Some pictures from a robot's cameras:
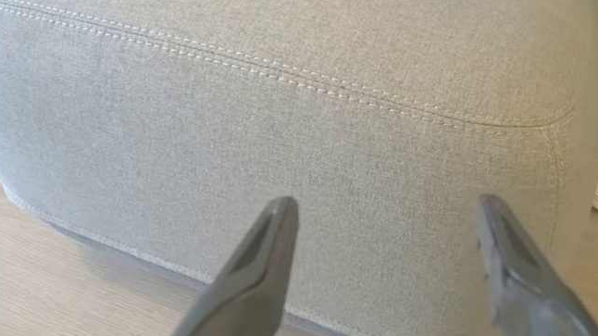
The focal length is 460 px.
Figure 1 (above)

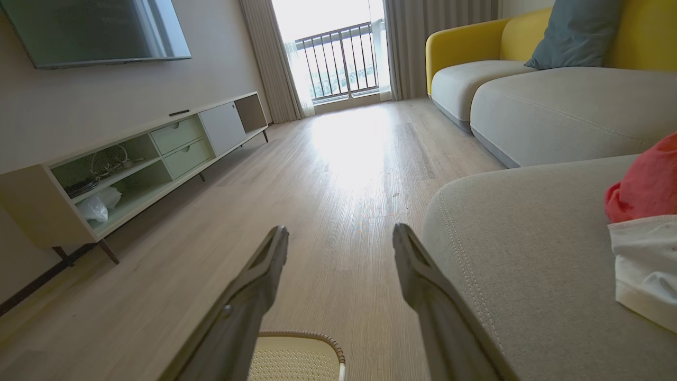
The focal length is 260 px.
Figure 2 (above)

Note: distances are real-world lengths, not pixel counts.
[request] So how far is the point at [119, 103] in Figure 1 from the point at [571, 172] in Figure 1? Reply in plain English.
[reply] They're about 31.4cm apart.
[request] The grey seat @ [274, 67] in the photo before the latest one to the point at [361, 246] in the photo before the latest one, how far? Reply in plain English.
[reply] ~13.3cm
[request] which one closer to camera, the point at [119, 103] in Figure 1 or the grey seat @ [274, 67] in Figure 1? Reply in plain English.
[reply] Pretty sure it's the grey seat @ [274, 67] in Figure 1.
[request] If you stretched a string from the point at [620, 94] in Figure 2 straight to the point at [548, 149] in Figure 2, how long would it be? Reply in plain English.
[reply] My estimate is 22.6cm.
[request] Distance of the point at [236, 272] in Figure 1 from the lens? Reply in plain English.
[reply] That's 8.6cm.
